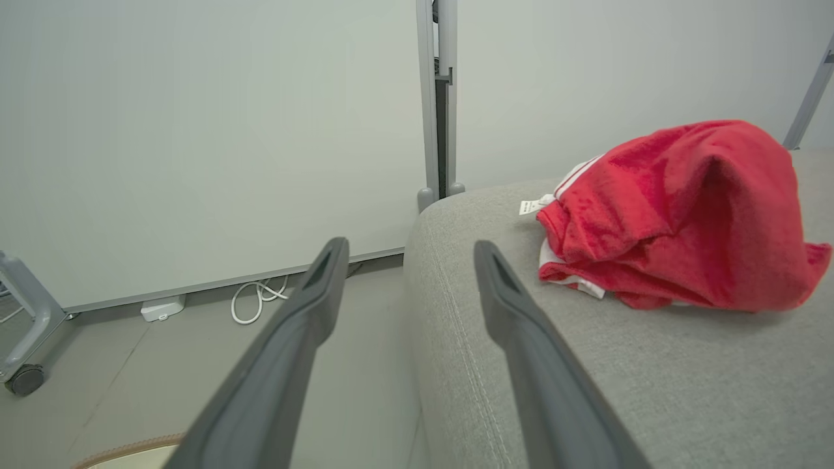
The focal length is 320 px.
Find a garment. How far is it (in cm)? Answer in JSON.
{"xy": [670, 220], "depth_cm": 21.6}
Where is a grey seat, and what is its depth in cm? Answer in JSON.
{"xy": [713, 378], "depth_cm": 19.6}
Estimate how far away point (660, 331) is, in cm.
22.9
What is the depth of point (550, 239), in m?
0.274
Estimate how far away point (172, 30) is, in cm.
51.0
